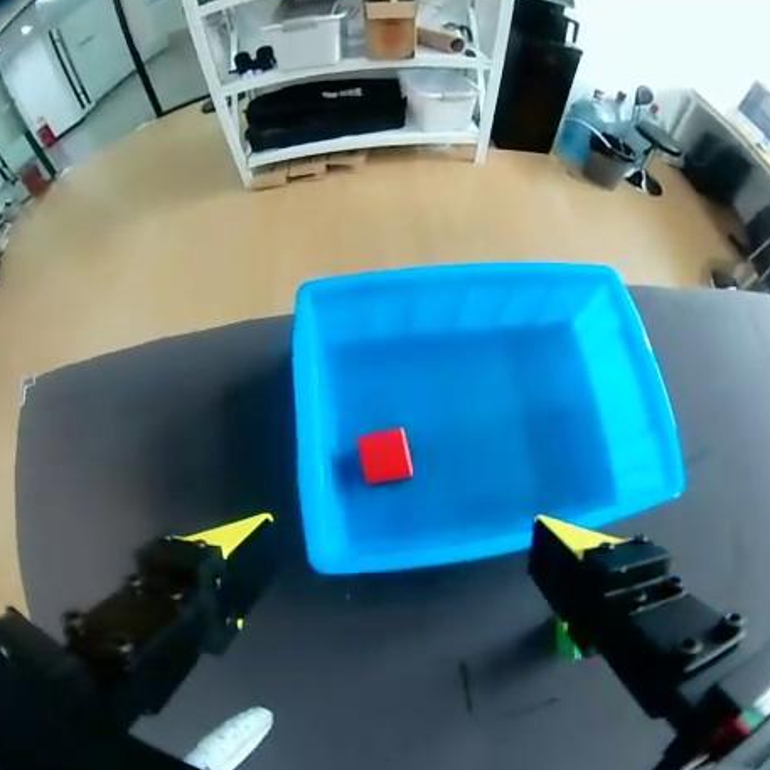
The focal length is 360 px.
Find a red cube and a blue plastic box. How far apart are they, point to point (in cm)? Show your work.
Red cube: pixel (383, 450), depth ~ 21.0 cm
Blue plastic box: pixel (514, 371), depth ~ 26.4 cm
Difference across the image ~ 11.0 cm
Depth difference = 26.4 - 21.0 = 5.4 cm
Straight-line distance = sqrt(difference across the image**2 + depth difference**2) = sqrt(11.0**2 + 5.4**2) = 12.3 cm
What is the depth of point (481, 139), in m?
1.292
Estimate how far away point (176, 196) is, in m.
1.364
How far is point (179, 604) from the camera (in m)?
0.054
